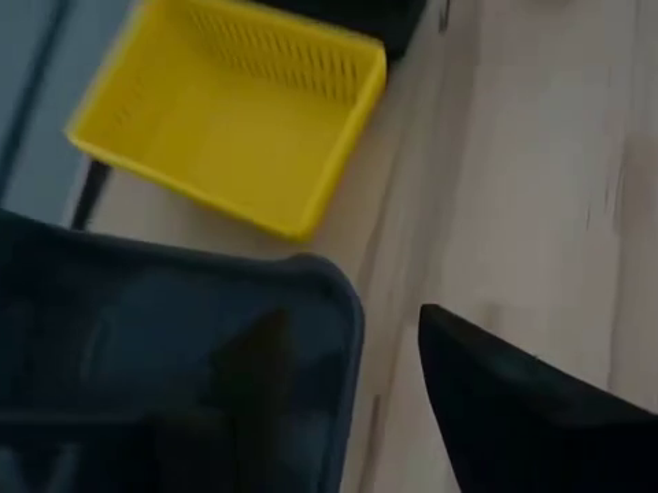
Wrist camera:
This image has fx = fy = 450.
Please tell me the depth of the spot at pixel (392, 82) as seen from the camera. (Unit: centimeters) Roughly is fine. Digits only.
34
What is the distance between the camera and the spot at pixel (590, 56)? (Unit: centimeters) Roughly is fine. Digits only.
32
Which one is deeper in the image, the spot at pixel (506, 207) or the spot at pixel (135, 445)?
spot at pixel (506, 207)
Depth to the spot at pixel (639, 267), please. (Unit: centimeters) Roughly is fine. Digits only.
29
